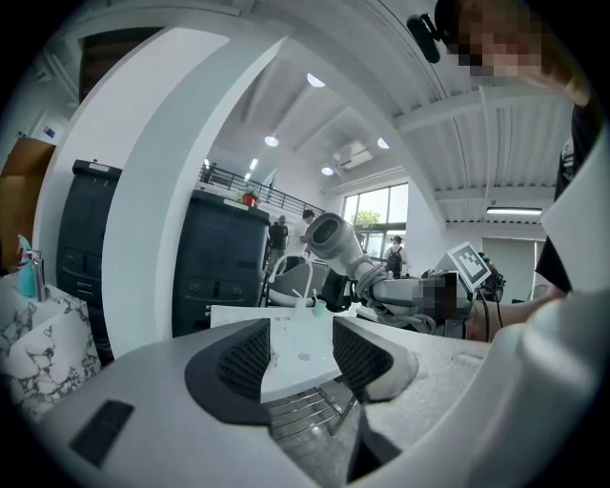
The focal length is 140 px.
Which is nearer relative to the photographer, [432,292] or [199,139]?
[432,292]

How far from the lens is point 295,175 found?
20.899 ft

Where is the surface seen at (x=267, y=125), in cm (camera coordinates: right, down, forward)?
(-142.4, -459.7, 452.4)

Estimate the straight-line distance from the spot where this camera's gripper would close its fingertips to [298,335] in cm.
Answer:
71.7

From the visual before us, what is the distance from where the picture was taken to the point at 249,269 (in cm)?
80.8

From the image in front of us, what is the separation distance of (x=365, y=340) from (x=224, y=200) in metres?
0.77

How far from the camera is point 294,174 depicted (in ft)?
20.68

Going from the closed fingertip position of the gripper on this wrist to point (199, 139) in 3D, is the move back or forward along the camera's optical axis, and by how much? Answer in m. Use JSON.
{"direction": "forward", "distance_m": 0.268}

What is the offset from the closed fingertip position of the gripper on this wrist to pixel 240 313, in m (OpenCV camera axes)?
(-0.311, 0.272, 0.506)

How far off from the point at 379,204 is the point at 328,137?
11.132 feet

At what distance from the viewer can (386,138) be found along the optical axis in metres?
1.38

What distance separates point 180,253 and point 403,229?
5.82m

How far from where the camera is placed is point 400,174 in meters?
4.45

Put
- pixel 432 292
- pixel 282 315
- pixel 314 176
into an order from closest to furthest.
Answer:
pixel 432 292 < pixel 282 315 < pixel 314 176

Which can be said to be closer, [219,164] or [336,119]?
[336,119]

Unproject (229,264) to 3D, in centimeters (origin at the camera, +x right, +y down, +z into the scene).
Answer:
(-40.8, 10.8, 72.8)

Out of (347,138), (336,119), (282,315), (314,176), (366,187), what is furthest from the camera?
(314,176)

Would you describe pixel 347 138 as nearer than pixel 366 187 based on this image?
Yes

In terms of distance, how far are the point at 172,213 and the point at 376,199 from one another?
6709mm

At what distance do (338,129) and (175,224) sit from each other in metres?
5.75

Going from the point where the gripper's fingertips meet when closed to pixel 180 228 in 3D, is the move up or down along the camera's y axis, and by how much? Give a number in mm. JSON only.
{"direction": "up", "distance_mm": 125}

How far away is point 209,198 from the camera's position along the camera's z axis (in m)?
0.60

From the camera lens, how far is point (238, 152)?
192.08 inches

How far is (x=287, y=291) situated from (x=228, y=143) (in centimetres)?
618.2

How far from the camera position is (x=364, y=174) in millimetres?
5443

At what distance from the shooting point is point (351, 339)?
2.95 inches

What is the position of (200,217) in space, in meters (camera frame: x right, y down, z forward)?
(-0.526, -0.137, 0.635)
